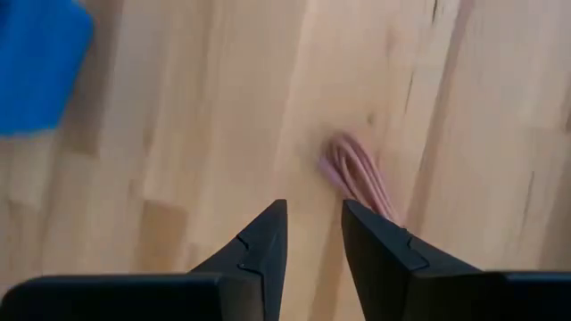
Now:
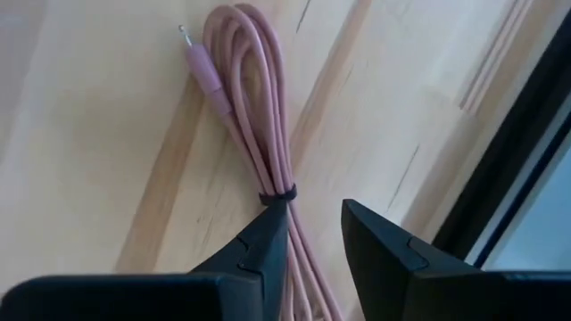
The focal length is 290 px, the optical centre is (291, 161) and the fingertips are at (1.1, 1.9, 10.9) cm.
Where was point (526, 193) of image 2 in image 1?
out of view
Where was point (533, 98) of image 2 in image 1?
out of view
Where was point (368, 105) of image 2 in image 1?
[472, 152]
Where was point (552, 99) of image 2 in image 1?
out of view
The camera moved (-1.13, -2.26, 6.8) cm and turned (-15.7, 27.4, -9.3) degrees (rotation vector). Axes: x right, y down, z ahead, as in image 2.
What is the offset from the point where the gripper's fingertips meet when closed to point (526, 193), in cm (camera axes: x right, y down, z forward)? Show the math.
In image 1: out of view, so can't triangulate
Depth by eye ≈ 14.3 cm
Right of the camera ≈ 11.8 cm
Down from the camera ≈ 1.6 cm
From the fingertips = (right, down, depth) − fingertips = (11.8, 1.6, 14.3) − (1.1, 1.9, 10.9) = (10.7, -0.3, 3.4) cm
Would the fingertips close on that exact spot? no
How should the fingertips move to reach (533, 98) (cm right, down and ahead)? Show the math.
In image 1: out of view, so can't triangulate
Depth by eye ≈ 13.8 cm
Right of the camera ≈ 11.7 cm
Down from the camera ≈ -3.0 cm
From the fingertips = (right, down, depth) − fingertips = (11.7, -3.0, 13.8) − (1.1, 1.9, 10.9) = (10.6, -4.9, 2.9) cm
Would the fingertips close on that exact spot? no
